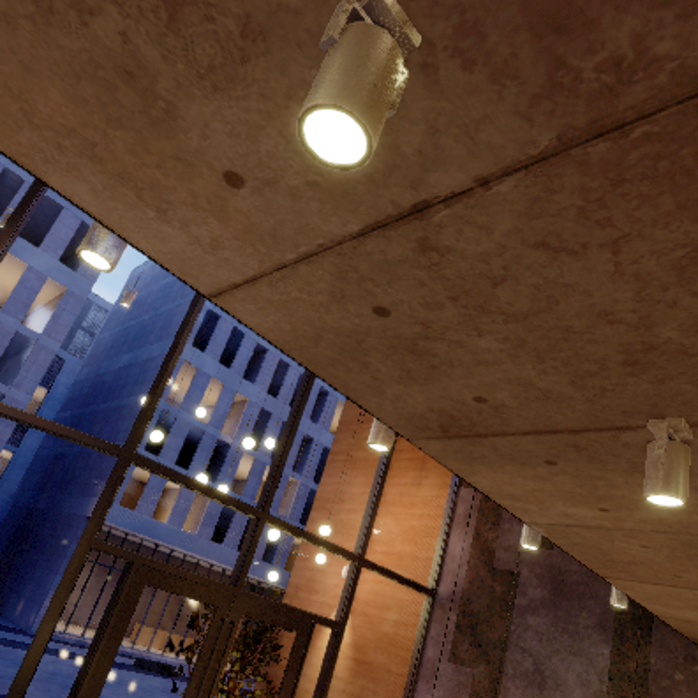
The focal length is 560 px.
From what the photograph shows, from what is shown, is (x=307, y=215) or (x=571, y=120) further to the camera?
(x=307, y=215)

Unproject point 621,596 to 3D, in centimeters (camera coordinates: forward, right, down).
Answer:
(568, 287, 262)

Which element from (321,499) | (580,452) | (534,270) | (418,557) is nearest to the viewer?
(534,270)

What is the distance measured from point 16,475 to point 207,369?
86.4 feet

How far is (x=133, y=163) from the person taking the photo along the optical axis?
76.1 inches

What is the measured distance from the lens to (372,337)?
2458 millimetres

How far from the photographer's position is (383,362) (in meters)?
2.63

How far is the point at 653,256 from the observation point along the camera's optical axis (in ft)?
5.32

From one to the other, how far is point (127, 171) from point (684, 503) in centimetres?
241

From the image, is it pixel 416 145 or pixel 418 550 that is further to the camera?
pixel 418 550

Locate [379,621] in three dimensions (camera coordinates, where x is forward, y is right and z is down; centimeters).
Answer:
(993, 57, 505)

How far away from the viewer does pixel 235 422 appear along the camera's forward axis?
1410 inches

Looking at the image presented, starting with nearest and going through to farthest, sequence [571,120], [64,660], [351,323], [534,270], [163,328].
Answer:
1. [571,120]
2. [534,270]
3. [351,323]
4. [64,660]
5. [163,328]

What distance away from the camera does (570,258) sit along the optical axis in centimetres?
172

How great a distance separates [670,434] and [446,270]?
1252 millimetres

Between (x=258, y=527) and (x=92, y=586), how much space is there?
112 ft

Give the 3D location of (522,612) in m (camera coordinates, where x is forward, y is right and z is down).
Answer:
(8.30, 2.68, 4.08)

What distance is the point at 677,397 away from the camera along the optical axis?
2.18 m

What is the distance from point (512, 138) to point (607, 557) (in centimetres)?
407

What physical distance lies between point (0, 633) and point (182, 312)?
19.1 m

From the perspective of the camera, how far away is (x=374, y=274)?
207 cm

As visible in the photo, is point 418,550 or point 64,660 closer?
point 418,550

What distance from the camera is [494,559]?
29.9ft
